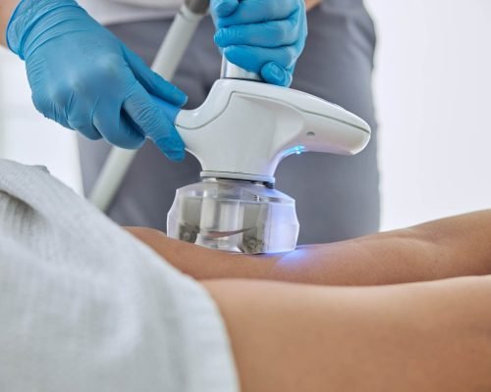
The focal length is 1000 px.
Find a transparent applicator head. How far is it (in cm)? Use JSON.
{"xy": [234, 217], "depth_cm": 89.1}
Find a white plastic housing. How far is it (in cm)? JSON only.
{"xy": [264, 128], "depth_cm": 90.2}
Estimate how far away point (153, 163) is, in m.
1.338
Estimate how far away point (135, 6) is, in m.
1.314
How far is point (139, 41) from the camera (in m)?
1.338
